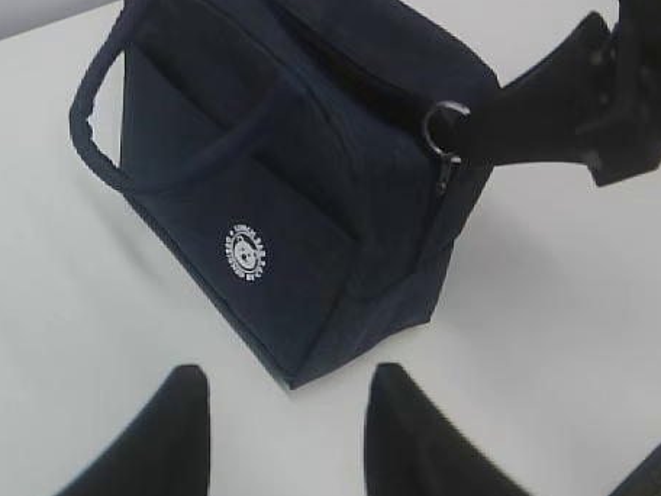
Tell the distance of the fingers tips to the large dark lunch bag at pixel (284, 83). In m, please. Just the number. 0.237
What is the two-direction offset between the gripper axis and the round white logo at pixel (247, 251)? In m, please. left: 0.020, down: 0.084
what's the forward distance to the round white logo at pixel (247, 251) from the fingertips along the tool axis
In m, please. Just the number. 0.278
